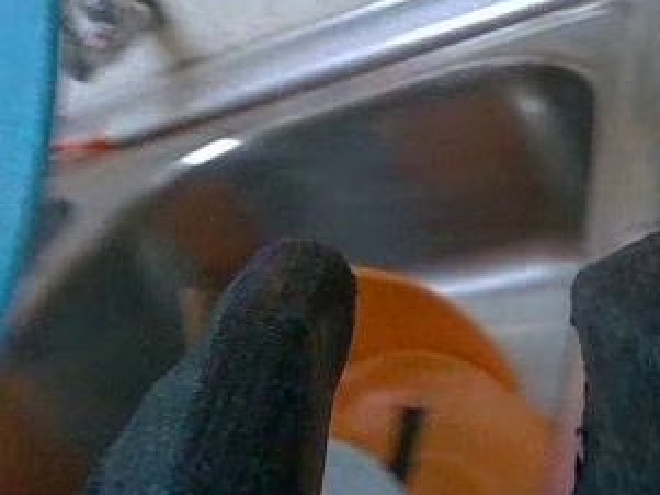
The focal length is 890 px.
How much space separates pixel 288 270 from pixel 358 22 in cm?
50.3

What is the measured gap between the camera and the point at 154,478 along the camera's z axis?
2.58 inches

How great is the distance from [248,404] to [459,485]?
0.366 meters

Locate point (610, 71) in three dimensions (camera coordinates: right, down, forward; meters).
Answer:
(0.131, -0.082, 0.398)

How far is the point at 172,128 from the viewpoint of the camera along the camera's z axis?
2.149ft

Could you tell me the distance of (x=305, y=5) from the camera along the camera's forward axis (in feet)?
1.960

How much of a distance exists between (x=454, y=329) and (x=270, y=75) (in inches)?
9.38

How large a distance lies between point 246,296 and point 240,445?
2.3 cm

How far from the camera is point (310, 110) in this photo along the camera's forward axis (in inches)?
21.49

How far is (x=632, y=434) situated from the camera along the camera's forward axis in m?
0.079

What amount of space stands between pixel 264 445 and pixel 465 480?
1.209ft

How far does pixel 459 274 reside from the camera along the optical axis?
535 mm

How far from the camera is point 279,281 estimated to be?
0.091m

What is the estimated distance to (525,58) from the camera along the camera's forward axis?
451mm

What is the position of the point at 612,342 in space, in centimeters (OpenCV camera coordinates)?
(2.7, 0.9, 8.5)

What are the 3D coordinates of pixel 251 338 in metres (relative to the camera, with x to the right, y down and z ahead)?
(-0.007, 0.008, 0.080)

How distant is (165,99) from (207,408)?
615mm

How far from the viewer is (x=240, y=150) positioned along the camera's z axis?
0.573m
